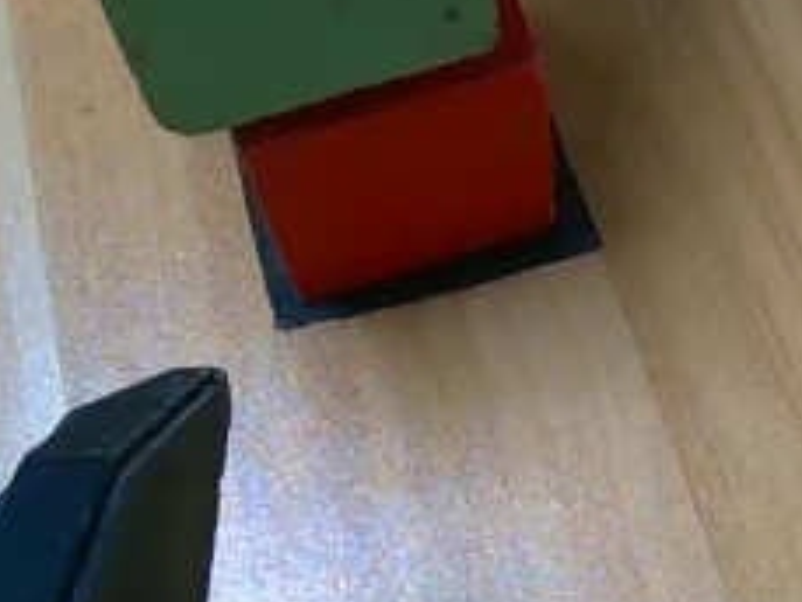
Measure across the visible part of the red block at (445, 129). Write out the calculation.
Physical span: about 4.0 cm
Endpoints: (258, 202), (549, 89)
Apparent span = sqrt((549 - 258)^2 + (202 - 89)^2) = 312 px
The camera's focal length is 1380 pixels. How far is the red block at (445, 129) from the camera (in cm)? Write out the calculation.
Distance from the camera = focal length * physical span / apparent span = 1380 * 4.0 / 312 = 17.7 cm
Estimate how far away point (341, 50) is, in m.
0.154
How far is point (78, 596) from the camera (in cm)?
9.0
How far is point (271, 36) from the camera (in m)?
0.149
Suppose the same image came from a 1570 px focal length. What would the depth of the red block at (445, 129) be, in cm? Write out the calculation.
Distance from the camera = focal length * physical span / apparent span = 1570 * 4.0 / 312 = 20.1 cm
